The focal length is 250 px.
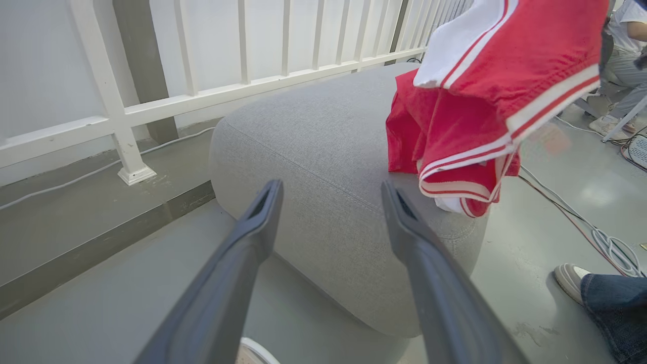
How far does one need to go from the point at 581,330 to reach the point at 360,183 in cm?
72.6

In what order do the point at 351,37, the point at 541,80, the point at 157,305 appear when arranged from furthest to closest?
the point at 351,37 → the point at 157,305 → the point at 541,80

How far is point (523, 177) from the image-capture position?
1.138 meters

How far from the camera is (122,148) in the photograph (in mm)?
609

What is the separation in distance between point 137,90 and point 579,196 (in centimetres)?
184.8

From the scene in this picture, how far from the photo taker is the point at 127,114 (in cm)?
58.6

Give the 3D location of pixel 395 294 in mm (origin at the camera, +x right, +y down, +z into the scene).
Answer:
(107, 179, 361)

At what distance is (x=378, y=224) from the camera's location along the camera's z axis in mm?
352

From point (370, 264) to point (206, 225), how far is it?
49.6cm

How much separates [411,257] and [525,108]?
138mm

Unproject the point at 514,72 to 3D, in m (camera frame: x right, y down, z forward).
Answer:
(0.134, -0.071, 0.167)

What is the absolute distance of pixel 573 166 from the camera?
1.340 metres

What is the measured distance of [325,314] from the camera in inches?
20.85

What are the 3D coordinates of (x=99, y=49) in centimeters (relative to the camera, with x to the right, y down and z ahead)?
(-46.3, -25.8, 48.9)

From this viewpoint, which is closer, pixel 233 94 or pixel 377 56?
pixel 233 94

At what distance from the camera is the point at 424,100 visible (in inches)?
10.83

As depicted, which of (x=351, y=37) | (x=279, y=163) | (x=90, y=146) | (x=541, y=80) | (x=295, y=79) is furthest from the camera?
(x=351, y=37)

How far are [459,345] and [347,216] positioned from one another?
319mm

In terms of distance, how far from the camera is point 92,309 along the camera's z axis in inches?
18.21

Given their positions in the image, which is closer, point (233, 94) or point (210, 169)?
point (210, 169)

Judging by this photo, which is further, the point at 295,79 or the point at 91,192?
the point at 295,79

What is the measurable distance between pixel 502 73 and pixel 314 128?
326mm

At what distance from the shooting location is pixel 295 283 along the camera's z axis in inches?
22.63
